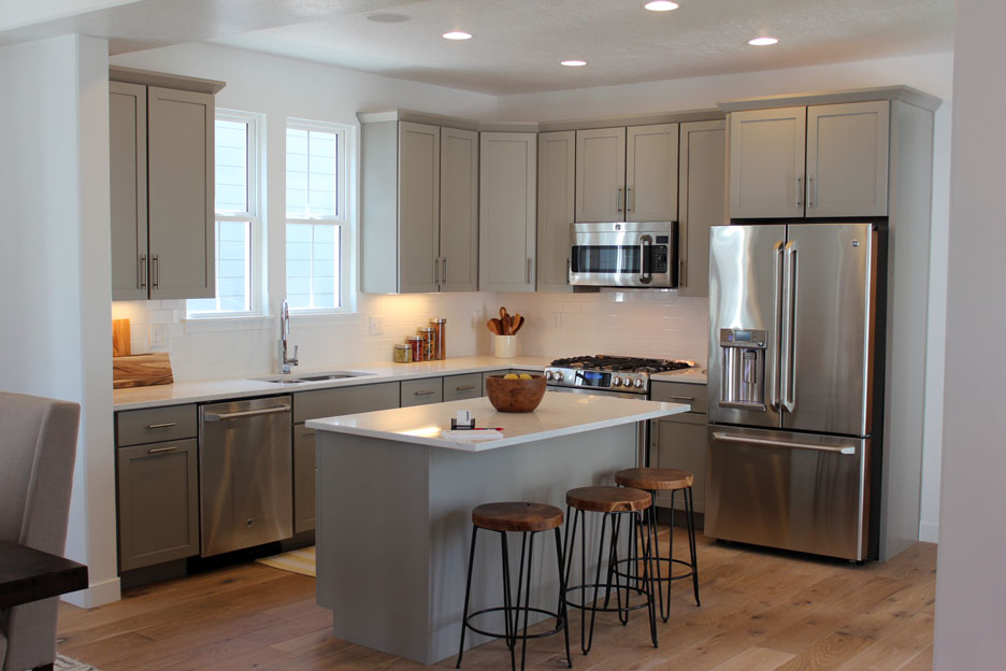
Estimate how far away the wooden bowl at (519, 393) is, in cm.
426.6
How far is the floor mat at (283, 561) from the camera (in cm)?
518.8
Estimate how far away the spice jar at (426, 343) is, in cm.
677.3
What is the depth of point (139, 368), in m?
5.029
